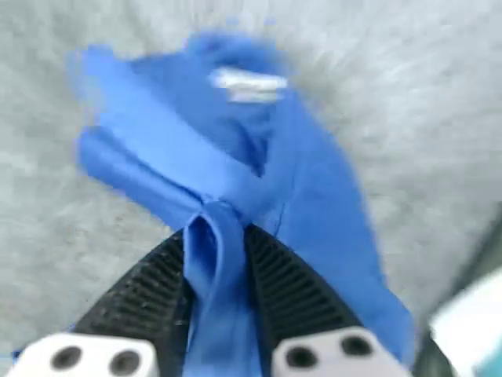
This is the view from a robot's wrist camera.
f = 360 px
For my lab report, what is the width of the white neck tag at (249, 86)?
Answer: Something like 1.4 centimetres.
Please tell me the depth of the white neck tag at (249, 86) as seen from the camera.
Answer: Estimated at 16.1 centimetres.
